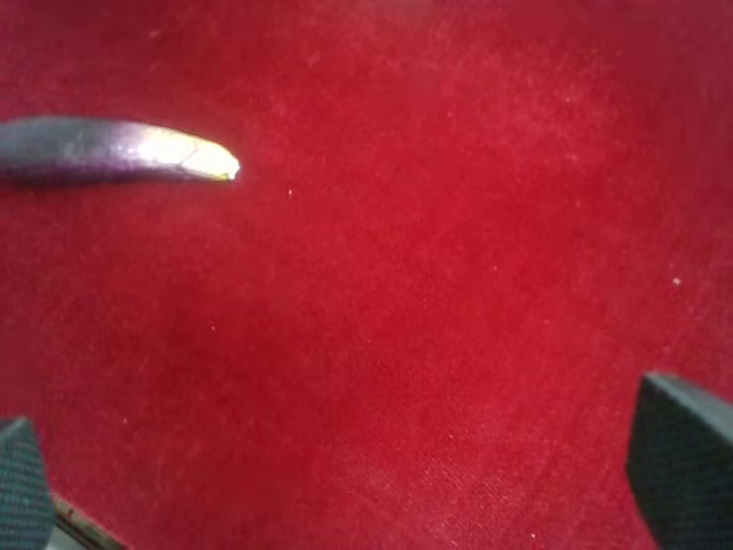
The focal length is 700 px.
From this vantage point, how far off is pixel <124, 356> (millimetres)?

Close to 408 millimetres.

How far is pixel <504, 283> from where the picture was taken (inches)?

16.4 inches from the camera.

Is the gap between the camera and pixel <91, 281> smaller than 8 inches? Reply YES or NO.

NO.

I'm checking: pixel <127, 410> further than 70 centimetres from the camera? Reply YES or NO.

NO.

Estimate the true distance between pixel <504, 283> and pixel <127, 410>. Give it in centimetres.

It's about 22.7 centimetres.

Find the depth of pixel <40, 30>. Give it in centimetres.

Around 51.5 centimetres.

